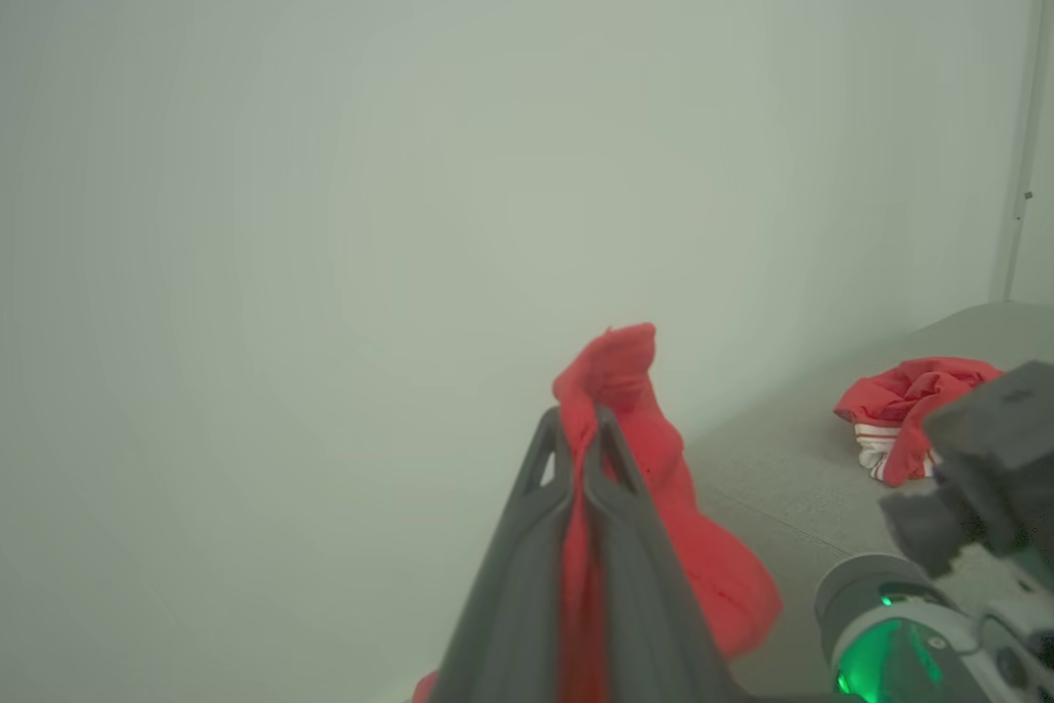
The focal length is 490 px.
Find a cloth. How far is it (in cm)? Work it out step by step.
Location: (887, 403)
Edge pixels: (865, 467), (940, 357)
Span in pixels = √((940 − 865)² + (467 − 357)²) = 133 px
Real span ≈ 14.3 cm
Depth = focal length × real span ÷ span in pixels = 490 × 14.3 ÷ 133 = 52.7 cm
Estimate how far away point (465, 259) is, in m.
0.539
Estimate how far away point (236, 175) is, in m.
0.403
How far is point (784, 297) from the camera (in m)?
0.891
